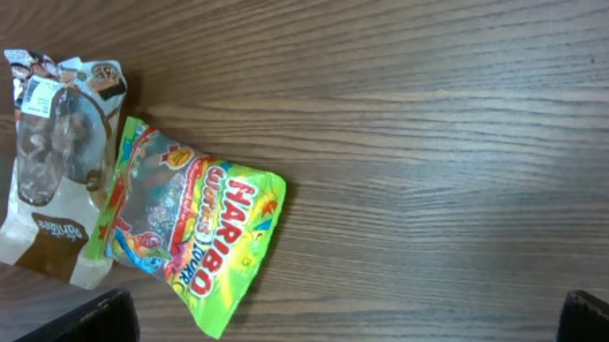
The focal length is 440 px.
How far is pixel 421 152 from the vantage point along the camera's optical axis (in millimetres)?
326

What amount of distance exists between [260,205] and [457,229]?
0.158m

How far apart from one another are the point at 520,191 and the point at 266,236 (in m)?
0.203

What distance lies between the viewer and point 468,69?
30.9 cm

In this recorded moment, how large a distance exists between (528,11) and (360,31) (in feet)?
0.413

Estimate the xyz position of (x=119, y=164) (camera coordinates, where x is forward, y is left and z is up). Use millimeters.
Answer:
(434, 175, 6)

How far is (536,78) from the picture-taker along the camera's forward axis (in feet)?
0.949

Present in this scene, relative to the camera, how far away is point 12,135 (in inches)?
20.99

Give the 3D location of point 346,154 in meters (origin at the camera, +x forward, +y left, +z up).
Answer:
(0.353, -0.035, 0.014)

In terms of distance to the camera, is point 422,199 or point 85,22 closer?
point 422,199

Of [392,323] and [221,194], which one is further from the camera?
[221,194]

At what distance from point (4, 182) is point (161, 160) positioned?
0.860ft

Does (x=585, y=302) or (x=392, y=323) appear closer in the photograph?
(x=585, y=302)

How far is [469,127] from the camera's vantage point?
310mm

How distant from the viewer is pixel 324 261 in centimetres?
36.4

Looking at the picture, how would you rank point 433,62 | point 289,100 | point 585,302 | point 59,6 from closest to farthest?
point 585,302
point 433,62
point 289,100
point 59,6

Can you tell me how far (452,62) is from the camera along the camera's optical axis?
315 mm

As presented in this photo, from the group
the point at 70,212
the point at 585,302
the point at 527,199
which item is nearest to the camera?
the point at 585,302

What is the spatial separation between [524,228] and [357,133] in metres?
0.142

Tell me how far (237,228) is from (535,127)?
0.245m

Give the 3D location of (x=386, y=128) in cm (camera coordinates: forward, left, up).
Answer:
(33.8, -6.4, 3.3)

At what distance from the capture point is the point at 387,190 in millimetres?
338

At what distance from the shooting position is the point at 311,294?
369 millimetres
